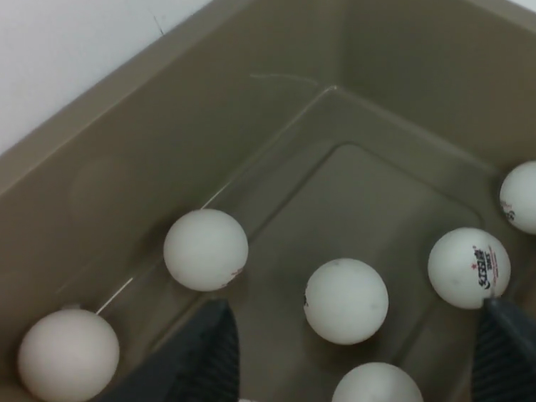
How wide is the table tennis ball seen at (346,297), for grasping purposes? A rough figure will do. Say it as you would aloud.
Thirty-nine millimetres
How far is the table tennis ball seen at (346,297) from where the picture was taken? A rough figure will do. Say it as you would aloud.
Two hundred eighty-nine millimetres
